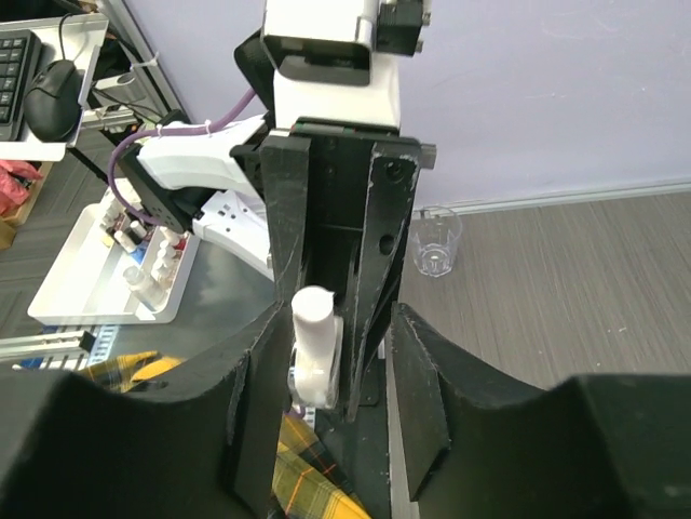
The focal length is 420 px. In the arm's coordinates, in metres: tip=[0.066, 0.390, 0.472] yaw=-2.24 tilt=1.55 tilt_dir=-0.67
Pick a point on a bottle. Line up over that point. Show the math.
Bottle: pixel (313, 351)
Where the gripper would land: (342, 319)
Gap right in the image ≈ -0.015 m
Gap up in the image ≈ -0.004 m
Image right, in the arm's axes = (cos(yaw), sin(yaw)) = (cos(-2.24), sin(-2.24)) = (-0.620, -0.784)
Image up, in the arm's axes = (-sin(yaw), cos(yaw)) = (0.784, -0.620)
Move = gap right · image right + gap up · image up = -0.015 · (-0.620, -0.784) + (-0.004) · (0.784, -0.620) = (0.006, 0.014) m
New position = tip + move = (0.066, 0.390) + (0.006, 0.014) = (0.072, 0.404) m
Distance to move = √(0.006² + 0.014²) = 0.015 m
Lined up before the move (within 0.02 m)? 0.015 < 0.02, so yes
